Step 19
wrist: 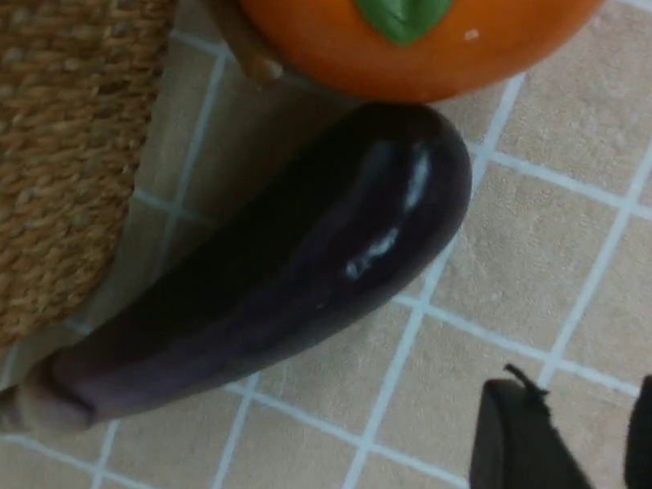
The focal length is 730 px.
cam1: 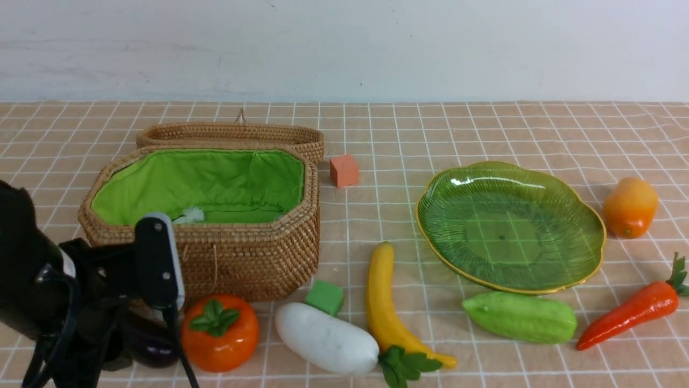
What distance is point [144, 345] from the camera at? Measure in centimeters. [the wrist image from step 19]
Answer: 18.0 cm
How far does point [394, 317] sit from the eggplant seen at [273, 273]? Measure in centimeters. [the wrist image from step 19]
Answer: 6.3 cm
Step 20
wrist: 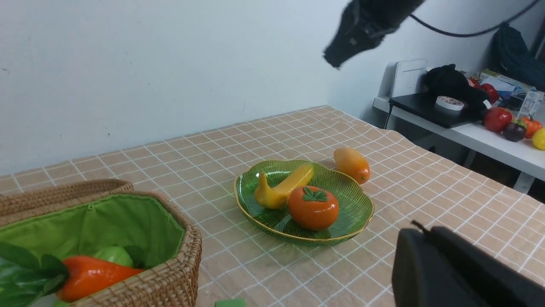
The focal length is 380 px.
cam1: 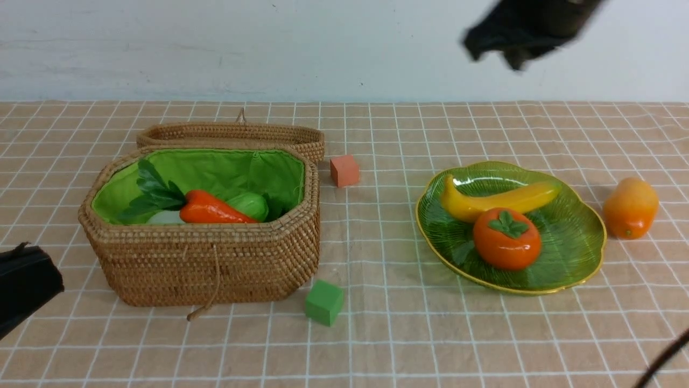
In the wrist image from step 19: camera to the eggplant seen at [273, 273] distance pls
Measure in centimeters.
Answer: 16.5 cm
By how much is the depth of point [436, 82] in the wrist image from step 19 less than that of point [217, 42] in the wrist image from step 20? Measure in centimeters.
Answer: 72.1 cm
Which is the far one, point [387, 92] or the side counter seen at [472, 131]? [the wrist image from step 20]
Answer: Point [387, 92]
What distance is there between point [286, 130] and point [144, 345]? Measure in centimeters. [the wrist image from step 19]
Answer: 7.4 cm
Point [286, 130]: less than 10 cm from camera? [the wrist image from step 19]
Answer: No
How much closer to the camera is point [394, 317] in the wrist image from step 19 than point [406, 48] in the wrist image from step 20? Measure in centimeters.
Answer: 124.6 cm
